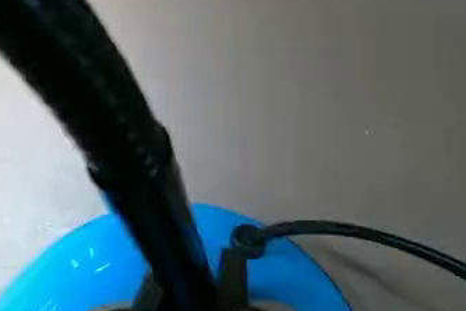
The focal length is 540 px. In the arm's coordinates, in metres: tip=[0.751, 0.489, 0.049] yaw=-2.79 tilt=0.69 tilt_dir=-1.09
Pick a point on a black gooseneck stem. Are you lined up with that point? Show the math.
Black gooseneck stem: at (63, 95)
Going straight down, the gripper lands at: (202, 272)
Offset right in the image ≈ 0.001 m
Offset up in the image ≈ -0.005 m (as if seen from straight overhead; perspective puts the point's pixel above the landing spot)
Image right, in the arm's axes = (cos(yaw), sin(yaw)) = (cos(-2.79), sin(-2.79)) = (-0.939, -0.344)
Image up, in the arm's axes = (-sin(yaw), cos(yaw)) = (0.344, -0.939)
Move = offset right × image right + offset up × image up = 0.001 × (-0.939, -0.344) + (-0.005) × (0.344, -0.939) = (-0.003, 0.004) m
Target = tip + move = (0.751, 0.489) + (-0.003, 0.004) = (0.748, 0.493) m
Length of the move = √((-0.003)² + 0.004²) = 0.005 m
Lined up (within 0.02 m)? 0.005 < 0.02, so yes
